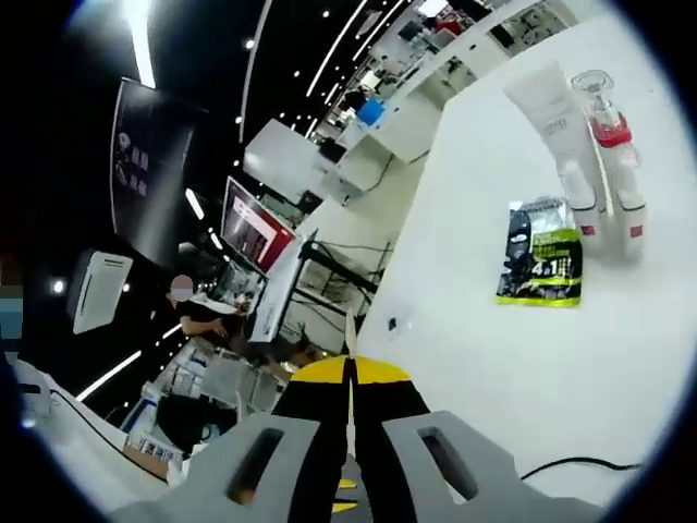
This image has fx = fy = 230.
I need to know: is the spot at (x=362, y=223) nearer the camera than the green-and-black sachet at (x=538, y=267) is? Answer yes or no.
no
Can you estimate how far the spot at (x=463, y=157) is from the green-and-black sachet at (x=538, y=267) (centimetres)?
Somewhere around 39.8 cm.
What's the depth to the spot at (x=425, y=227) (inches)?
Somewhere near 19.6 in.
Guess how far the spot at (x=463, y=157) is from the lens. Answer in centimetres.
It's 50.0 cm away.
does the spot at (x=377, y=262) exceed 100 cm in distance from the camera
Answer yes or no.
yes
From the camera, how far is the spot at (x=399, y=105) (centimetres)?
Its depth is about 216.3 cm.
